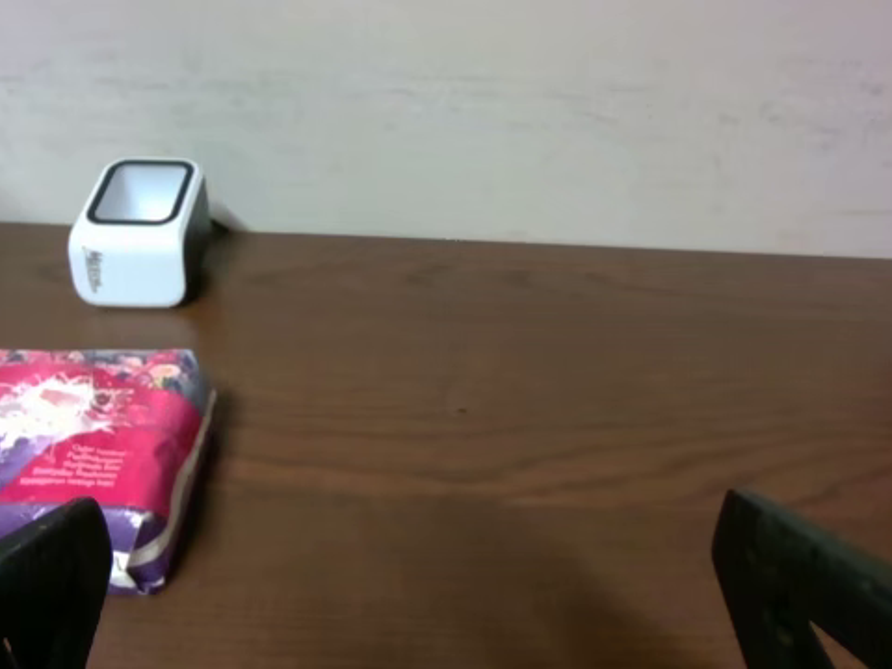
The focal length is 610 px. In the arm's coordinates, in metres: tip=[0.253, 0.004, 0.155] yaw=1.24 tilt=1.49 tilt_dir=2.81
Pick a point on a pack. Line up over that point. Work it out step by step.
Pack: pixel (43, 456)
Spot straight below the gripper: below the image
Gap right in the image ~ -0.151 m
Gap up in the image ~ 0.126 m
Image right, in the arm's axes = (cos(yaw), sin(yaw)) = (cos(1.24), sin(1.24)) = (0.325, 0.946)
Image up, in the arm's axes = (-sin(yaw), cos(yaw)) = (-0.946, 0.325)
Move = gap right * image right + gap up * image up = -0.151 * (0.325, 0.946) + 0.126 * (-0.946, 0.325) = (-0.168, -0.102) m
New position = tip + move = (0.253, 0.004) + (-0.168, -0.102) = (0.085, -0.098) m
Distance to move = sqrt((-0.168)**2 + (-0.102)**2) = 0.197 m
Lined up already (within 0.02 m)? 0.197 >= 0.02, so no
